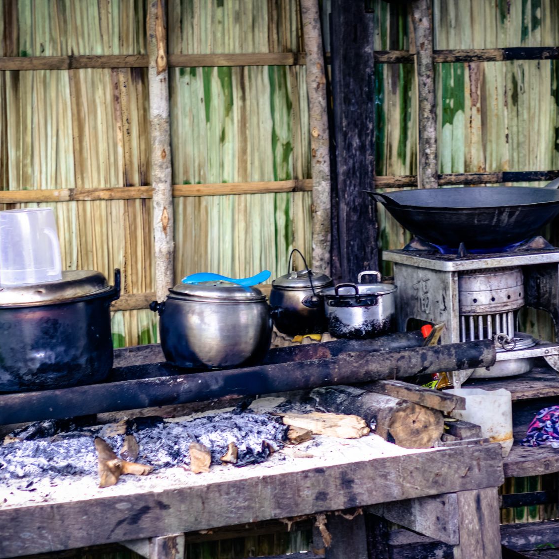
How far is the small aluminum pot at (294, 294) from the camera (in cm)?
412.5
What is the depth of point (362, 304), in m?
3.822
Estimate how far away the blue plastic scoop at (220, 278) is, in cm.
342.6
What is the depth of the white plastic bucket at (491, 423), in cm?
362.9
